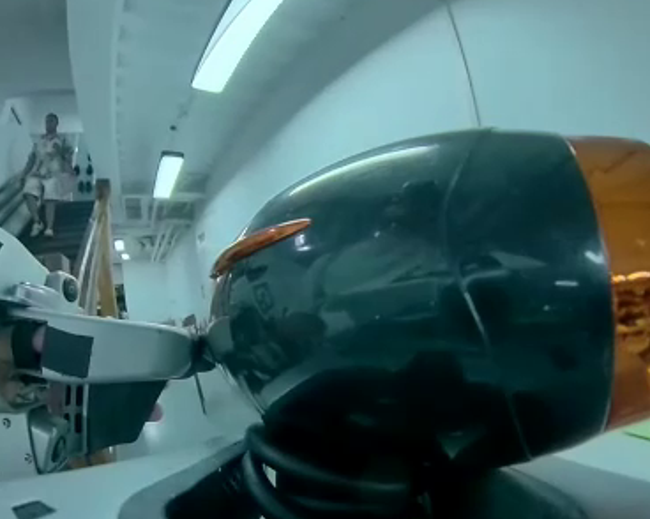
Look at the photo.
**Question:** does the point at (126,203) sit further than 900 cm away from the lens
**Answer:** no

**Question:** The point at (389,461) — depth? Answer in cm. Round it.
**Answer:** 7 cm

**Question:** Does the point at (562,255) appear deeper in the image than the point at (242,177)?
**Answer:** no

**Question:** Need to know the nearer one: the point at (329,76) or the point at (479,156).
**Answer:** the point at (479,156)

